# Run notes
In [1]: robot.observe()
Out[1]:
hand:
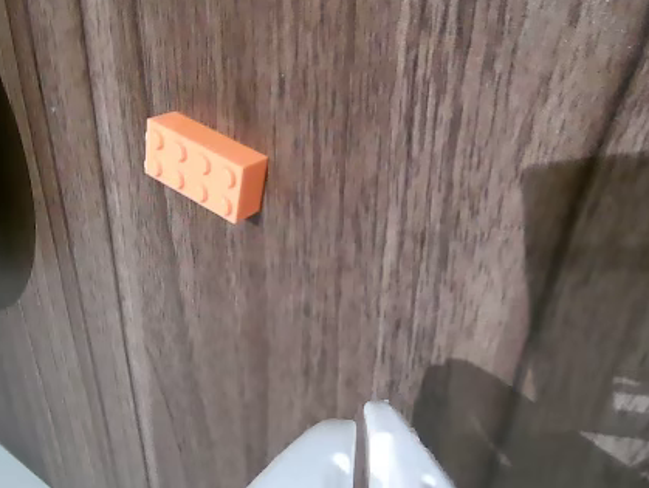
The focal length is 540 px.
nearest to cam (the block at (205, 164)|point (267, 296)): the block at (205, 164)
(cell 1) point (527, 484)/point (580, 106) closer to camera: point (580, 106)
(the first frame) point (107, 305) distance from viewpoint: 8.5 inches
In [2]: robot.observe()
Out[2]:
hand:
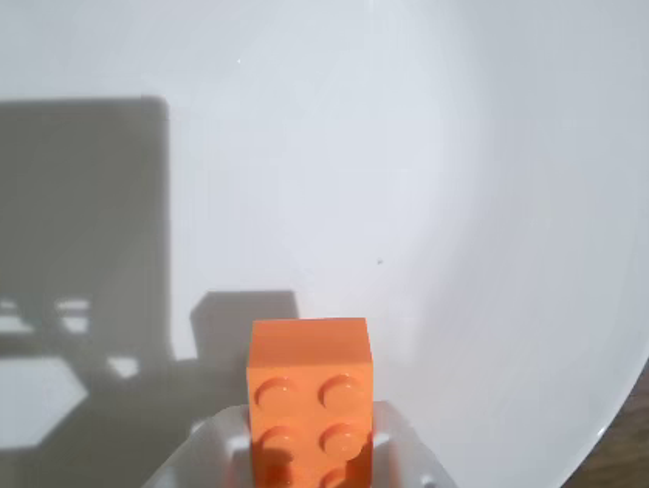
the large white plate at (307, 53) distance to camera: 4.7 inches
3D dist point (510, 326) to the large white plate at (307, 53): 2.8 inches
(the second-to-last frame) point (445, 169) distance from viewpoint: 4.7 inches
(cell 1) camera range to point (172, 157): 5.7 inches
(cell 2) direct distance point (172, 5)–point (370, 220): 2.6 inches
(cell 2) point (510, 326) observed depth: 4.2 inches
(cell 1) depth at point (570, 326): 4.8 inches
